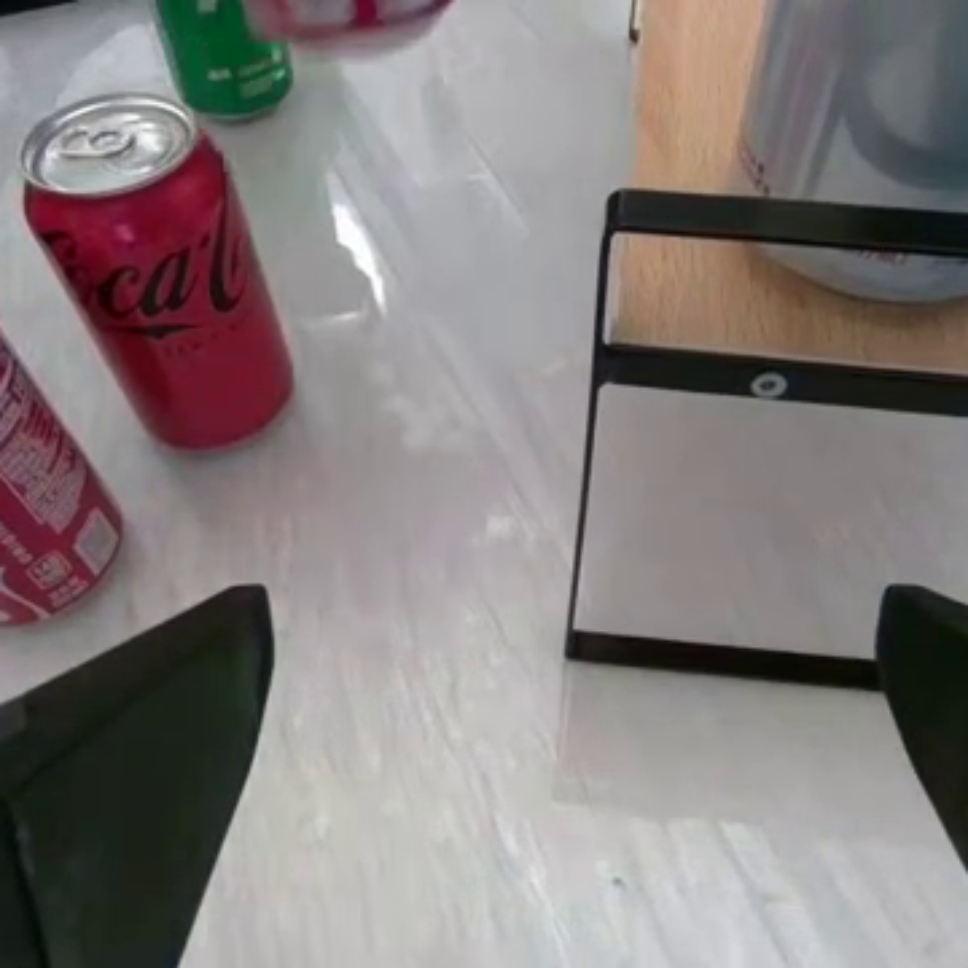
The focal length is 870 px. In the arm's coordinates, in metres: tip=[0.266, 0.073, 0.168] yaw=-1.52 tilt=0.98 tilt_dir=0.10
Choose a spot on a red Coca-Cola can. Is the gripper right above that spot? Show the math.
Red Coca-Cola can: at (135, 213)
Going straight down, the gripper lands at: (591, 897)
Offset right in the picture ≈ -0.127 m
Offset up in the picture ≈ 0.167 m
Picture right, in the arm's axes = (cos(yaw), sin(yaw)) = (cos(-1.52), sin(-1.52)) = (0.051, -0.999)
Picture up, in the arm's axes = (-sin(yaw), cos(yaw)) = (0.999, 0.051)
Move = offset right × picture right + offset up × picture up = -0.127 × (0.051, -0.999) + 0.167 × (0.999, 0.051) = (0.160, 0.135) m
Target = tip + move = (0.266, 0.073) + (0.160, 0.135) = (0.426, 0.208) m
Length of the move = √(0.160² + 0.135²) = 0.209 m
Lined up (within 0.02 m)? 0.209 ≥ 0.02, so no
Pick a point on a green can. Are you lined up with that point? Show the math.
Green can: at (229, 68)
Going straight down, the gripper lands at: (591, 897)
Offset right in the picture ≈ -0.167 m
Offset up in the picture ≈ 0.393 m
Picture right, in the arm's axes = (cos(yaw), sin(yaw)) = (cos(-1.52), sin(-1.52)) = (0.051, -0.999)
Picture up, in the arm's axes = (-sin(yaw), cos(yaw)) = (0.999, 0.051)
Move = offset right × picture right + offset up × picture up = -0.167 × (0.051, -0.999) + 0.393 × (0.999, 0.051) = (0.384, 0.187) m
Target = tip + move = (0.266, 0.073) + (0.384, 0.187) = (0.650, 0.260) m
Length of the move = √(0.384² + 0.187²) = 0.427 m
Lined up (within 0.02 m)? 0.427 ≥ 0.02, so no
